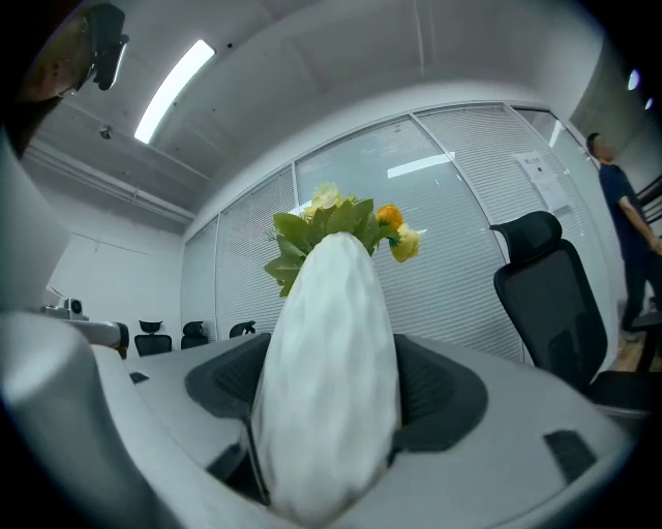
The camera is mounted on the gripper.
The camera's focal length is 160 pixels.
[request] Would you say point (365, 190) or point (226, 220) is farther from the camera?
[reply] Point (226, 220)
[request] Would you say point (384, 156) or the flowers at (340, 223) is farther from the camera?
[reply] Point (384, 156)
[request] Would you say point (400, 290) or point (290, 240) is farther from the camera?
[reply] Point (400, 290)
[request] Would you say point (237, 176) or point (199, 312) is farther from the camera?
[reply] Point (237, 176)
[request] Give me the direct distance from point (365, 190) to the flowers at (340, 223). Answer in centimeters.
[reply] 92.2 cm
